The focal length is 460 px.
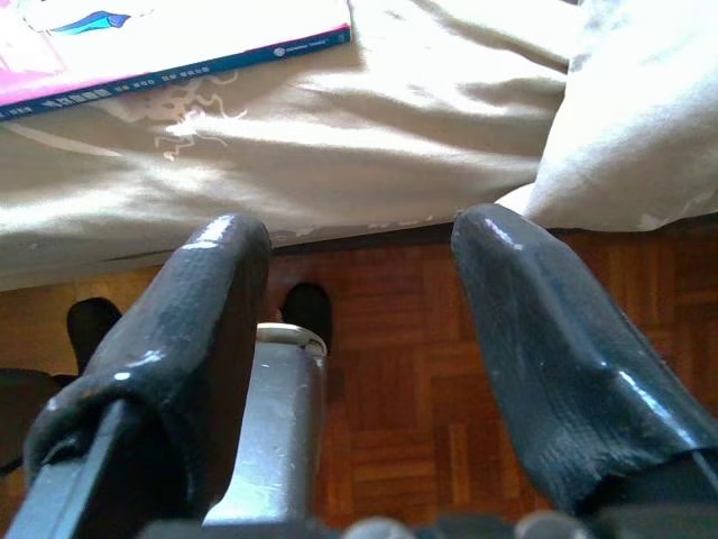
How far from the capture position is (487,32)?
22.1 cm

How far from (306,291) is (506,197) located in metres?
0.47

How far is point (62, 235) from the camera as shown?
257 mm

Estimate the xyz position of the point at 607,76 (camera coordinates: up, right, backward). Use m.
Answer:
(0.079, 0.108, -0.189)

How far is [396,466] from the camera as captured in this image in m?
0.76

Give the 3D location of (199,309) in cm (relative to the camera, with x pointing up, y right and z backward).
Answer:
(-0.6, -2.1, -6.1)

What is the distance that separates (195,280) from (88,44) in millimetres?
218

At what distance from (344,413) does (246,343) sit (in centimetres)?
72.1

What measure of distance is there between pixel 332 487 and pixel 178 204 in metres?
0.66

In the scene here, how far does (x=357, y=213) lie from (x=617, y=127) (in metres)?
0.14

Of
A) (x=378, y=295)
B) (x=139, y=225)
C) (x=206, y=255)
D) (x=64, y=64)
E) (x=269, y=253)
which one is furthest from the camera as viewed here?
(x=378, y=295)

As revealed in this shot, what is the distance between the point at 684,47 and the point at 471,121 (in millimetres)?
91

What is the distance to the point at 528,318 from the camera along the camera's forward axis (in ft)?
0.22

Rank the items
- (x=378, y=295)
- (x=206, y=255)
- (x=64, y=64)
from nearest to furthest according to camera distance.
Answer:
(x=206, y=255)
(x=64, y=64)
(x=378, y=295)

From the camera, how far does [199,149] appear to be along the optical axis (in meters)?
0.24

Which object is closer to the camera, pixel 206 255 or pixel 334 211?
pixel 206 255

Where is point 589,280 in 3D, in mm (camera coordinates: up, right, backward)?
(-2, 34, -65)

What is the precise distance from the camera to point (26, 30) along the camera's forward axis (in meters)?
0.22

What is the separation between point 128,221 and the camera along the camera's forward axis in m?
0.26

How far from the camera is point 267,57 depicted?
0.22m

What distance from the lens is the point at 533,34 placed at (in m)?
0.22

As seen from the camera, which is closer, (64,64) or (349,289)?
(64,64)

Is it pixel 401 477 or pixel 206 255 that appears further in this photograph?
pixel 401 477
